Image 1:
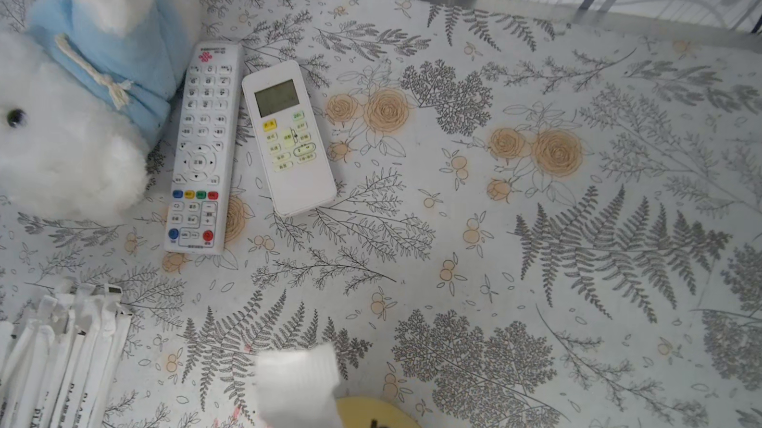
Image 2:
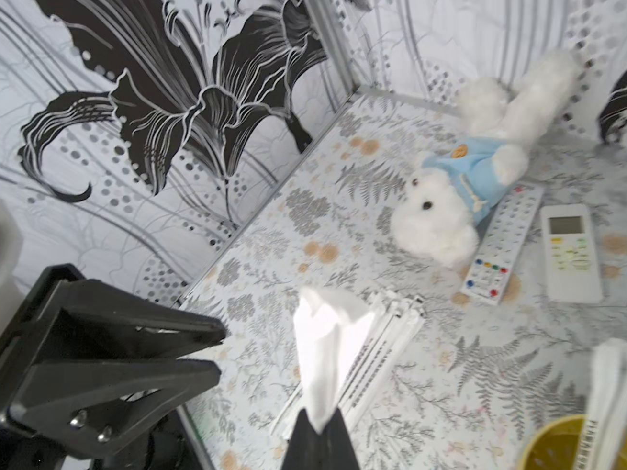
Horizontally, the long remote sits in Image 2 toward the right.
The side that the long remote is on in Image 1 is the left.
